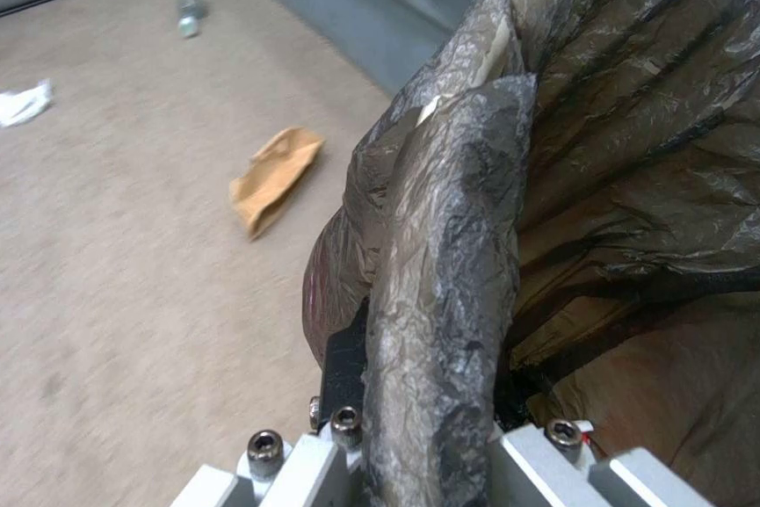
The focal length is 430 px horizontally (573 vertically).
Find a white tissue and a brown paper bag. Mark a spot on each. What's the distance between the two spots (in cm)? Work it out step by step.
White tissue: at (17, 105), depth: about 98.8 cm
Brown paper bag: at (272, 178), depth: about 72.3 cm
Difference in the image plane: about 67.5 cm
Depth difference = 98.8 - 72.3 = 26.5 cm
Total distance = sqrt(difference in the image plane^2 + depth difference^2) = sqrt(67.5^2 + 26.5^2) = 72.5 cm
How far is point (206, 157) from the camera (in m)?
0.82
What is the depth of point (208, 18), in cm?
113.2
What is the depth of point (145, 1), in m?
1.21
